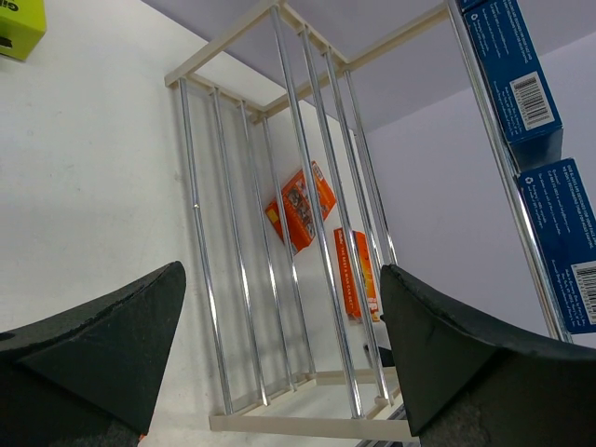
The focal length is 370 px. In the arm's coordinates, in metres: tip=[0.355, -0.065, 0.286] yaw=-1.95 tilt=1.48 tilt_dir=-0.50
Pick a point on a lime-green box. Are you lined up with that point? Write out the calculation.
Lime-green box: at (21, 16)
Spot straight below the gripper: (27, 349)
Error right in the picture ≈ -0.115 m
Error up in the picture ≈ 0.247 m
Picture right, in the arm's axes = (cos(yaw), sin(yaw)) = (cos(-1.95), sin(-1.95)) = (-0.370, -0.929)
Picture up, in the arm's axes = (-sin(yaw), cos(yaw)) = (0.929, -0.370)
Move = error right * picture right + error up * picture up = -0.115 * (-0.370, -0.929) + 0.247 * (0.929, -0.370) = (0.272, 0.015) m
Goal = tip + move = (0.355, -0.065) + (0.272, 0.015) = (0.627, -0.050) m
Distance to move = sqrt(0.272^2 + 0.015^2) = 0.272 m
Lined up (within 0.02 m)? 0.272 >= 0.02, so no
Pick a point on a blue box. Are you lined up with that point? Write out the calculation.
Blue box: at (514, 74)
Spot straight below the gripper: (27, 349)
Error right in the picture ≈ 0.119 m
Error up in the picture ≈ 0.166 m
Picture right, in the arm's axes = (cos(yaw), sin(yaw)) = (cos(-1.95), sin(-1.95)) = (-0.370, -0.929)
Picture up, in the arm's axes = (-sin(yaw), cos(yaw)) = (0.929, -0.370)
Move = error right * picture right + error up * picture up = 0.119 * (-0.370, -0.929) + 0.166 * (0.929, -0.370) = (0.110, -0.172) m
Goal = tip + move = (0.355, -0.065) + (0.110, -0.172) = (0.465, -0.237) m
Distance to move = sqrt(0.110^2 + (-0.172)^2) = 0.204 m
Lined up (within 0.02 m)? 0.204 >= 0.02, so no
